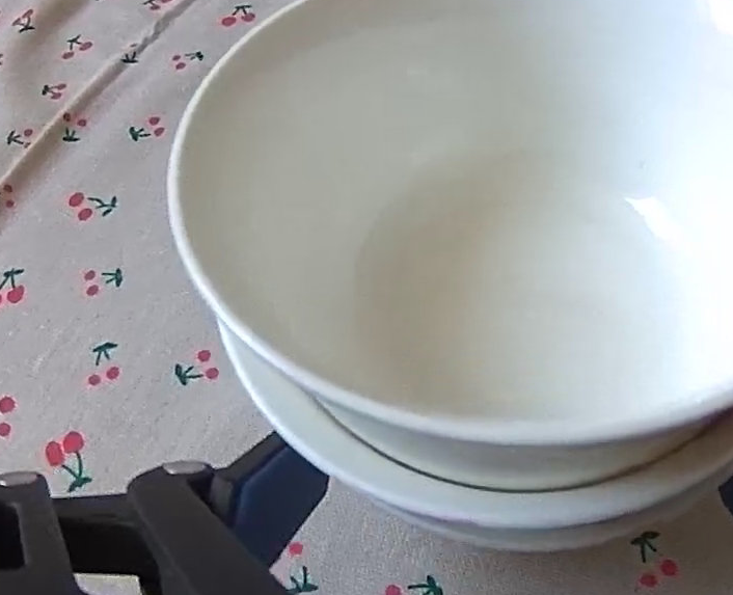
How much distance separates the camera from pixel (334,340)?
[1] 21.2 centimeters [2] 33.1 centimeters [3] 13.6 centimeters
[3] 13.6 centimeters
Which has the larger distance to the camera, pixel (727,1) or pixel (60,488)?
[1] pixel (60,488) [2] pixel (727,1)
[1] pixel (60,488)
How far into the scene is pixel (731,55), counting from the camera?
[1] 12.8 centimeters [2] 27.8 centimeters [3] 60.3 centimeters [4] 130.7 centimeters
[1] 12.8 centimeters
Less than 31 centimeters from the camera: is that where pixel (260,250) is?
[1] No [2] Yes
[2] Yes
depth from camera for pixel (438,106)
[1] 15.3 centimeters [2] 24.7 centimeters [3] 9.6 centimeters [4] 39.6 centimeters
[1] 15.3 centimeters
Find the distance between pixel (159,488) and the camera.
[1] 9.9 centimeters [2] 5.3 centimeters
[1] 9.9 centimeters
